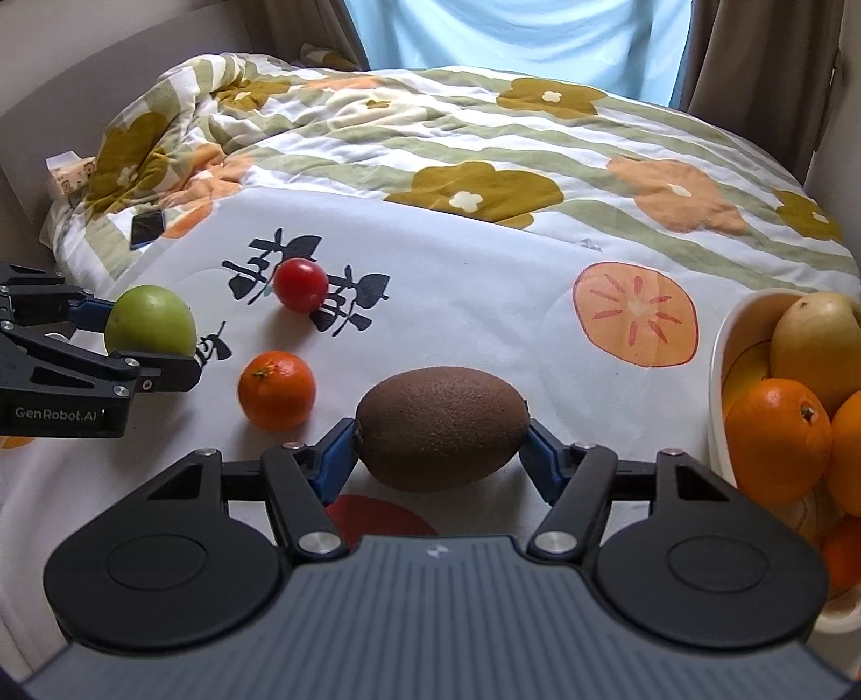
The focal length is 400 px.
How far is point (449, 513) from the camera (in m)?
0.152
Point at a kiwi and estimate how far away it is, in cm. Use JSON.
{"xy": [431, 428], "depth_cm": 11.8}
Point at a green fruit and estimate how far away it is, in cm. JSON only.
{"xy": [150, 319], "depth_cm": 16.0}
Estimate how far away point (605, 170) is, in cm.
65.0
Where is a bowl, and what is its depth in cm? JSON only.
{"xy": [740, 358], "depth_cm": 17.6}
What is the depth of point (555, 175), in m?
0.638
